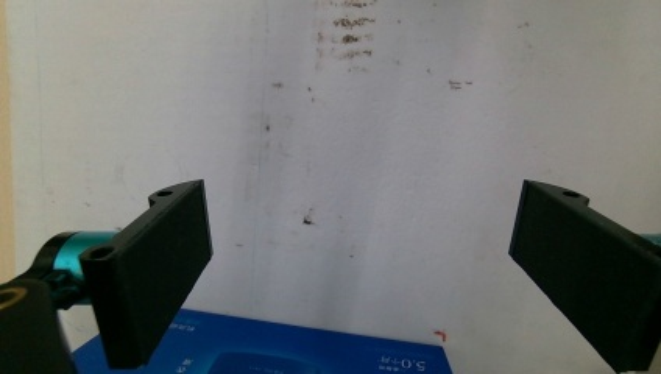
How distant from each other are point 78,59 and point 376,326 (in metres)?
0.309

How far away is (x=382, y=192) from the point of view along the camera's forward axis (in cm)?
25.0

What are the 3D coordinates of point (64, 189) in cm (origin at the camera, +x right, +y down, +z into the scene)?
(-21.6, 0.2, 27.3)

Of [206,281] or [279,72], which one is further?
[206,281]

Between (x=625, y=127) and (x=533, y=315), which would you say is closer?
(x=625, y=127)

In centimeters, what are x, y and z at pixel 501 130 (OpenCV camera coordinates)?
(12.0, -4.0, 23.8)

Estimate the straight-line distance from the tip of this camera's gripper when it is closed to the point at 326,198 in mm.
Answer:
142

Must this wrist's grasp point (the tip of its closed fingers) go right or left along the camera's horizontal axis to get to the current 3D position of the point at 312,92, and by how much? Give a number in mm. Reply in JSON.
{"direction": "left", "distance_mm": 23}

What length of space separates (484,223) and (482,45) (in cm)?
12.5

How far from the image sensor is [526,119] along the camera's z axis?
0.236 m

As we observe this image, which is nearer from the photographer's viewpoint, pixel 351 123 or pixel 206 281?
pixel 351 123

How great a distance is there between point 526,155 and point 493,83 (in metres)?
0.056

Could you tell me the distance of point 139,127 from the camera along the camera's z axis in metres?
0.260

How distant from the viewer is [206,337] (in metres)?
0.245

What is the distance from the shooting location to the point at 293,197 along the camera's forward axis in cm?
25.6

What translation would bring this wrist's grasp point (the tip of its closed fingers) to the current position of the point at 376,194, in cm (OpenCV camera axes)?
(2.4, -0.2, 13.7)

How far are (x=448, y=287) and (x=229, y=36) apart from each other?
0.810ft

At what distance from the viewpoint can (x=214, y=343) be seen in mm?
239

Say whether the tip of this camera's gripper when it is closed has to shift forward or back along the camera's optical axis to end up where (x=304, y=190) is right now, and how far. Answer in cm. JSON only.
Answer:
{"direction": "forward", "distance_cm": 14.2}

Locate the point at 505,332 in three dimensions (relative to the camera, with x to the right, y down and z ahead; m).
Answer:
(0.134, 0.111, 0.256)

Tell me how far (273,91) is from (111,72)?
0.127 metres

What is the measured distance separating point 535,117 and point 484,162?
4.6 cm

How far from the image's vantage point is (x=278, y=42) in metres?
0.243

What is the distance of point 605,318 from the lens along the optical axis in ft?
0.218

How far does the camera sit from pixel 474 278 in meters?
0.253
